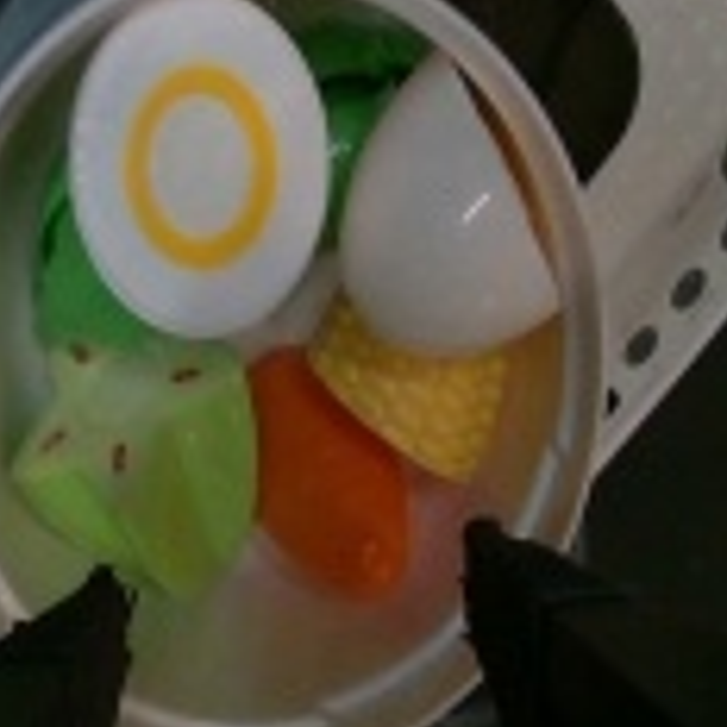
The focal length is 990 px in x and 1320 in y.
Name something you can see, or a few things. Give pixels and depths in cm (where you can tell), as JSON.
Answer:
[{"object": "halved egg", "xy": [216, 159]}, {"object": "white toy stove", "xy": [698, 134], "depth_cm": 24.4}, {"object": "white egg", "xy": [448, 228]}]

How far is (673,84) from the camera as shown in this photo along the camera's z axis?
0.782ft

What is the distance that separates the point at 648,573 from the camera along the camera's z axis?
304 millimetres

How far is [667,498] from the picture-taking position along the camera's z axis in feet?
0.97

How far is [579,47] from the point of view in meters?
0.24

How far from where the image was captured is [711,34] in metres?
0.23

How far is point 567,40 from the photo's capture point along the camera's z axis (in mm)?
238

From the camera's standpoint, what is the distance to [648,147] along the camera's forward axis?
0.799 feet
